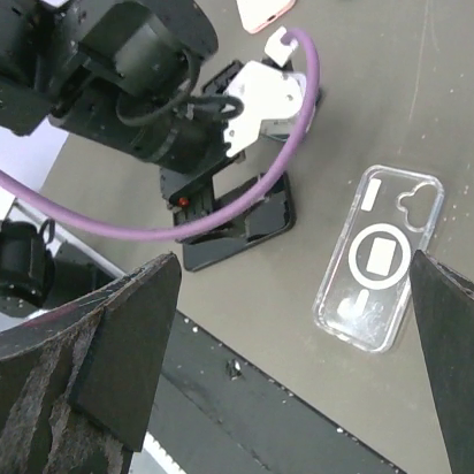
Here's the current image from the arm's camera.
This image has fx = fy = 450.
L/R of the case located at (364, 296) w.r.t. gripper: right
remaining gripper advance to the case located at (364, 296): 0.10 metres
